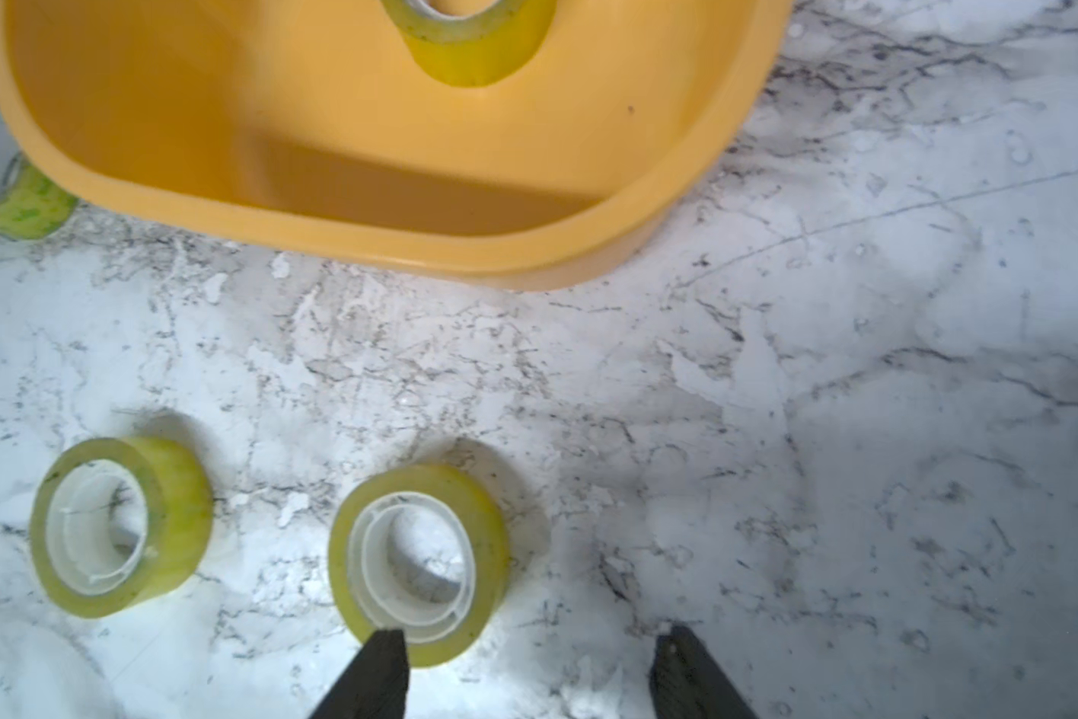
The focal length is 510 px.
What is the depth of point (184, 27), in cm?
14.7
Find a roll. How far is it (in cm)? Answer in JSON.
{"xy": [423, 501], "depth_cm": 13.7}
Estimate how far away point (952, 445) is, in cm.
12.9
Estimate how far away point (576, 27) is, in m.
0.155
